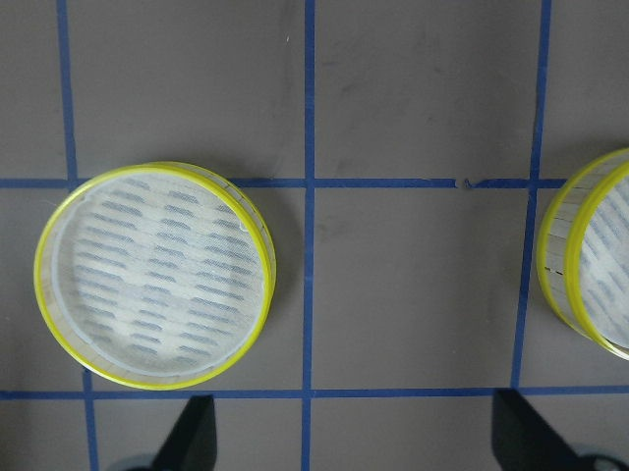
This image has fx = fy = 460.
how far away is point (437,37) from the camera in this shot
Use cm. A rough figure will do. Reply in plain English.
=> The depth of point (437,37) is 46 cm.
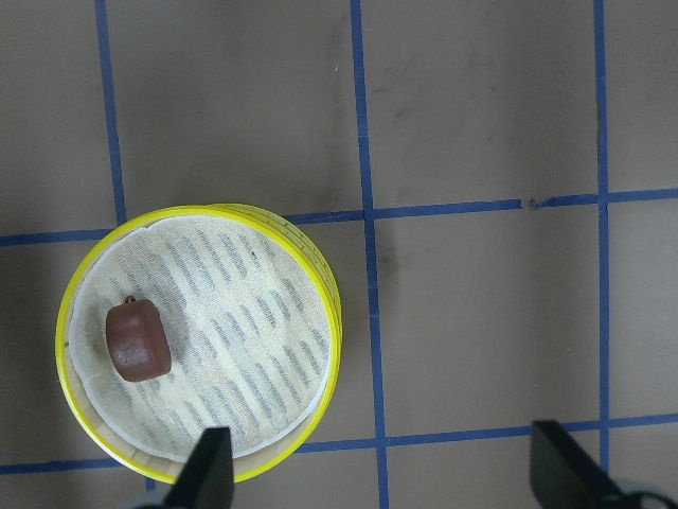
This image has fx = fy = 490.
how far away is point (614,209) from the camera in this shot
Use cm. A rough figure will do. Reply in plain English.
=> The depth of point (614,209) is 50 cm.
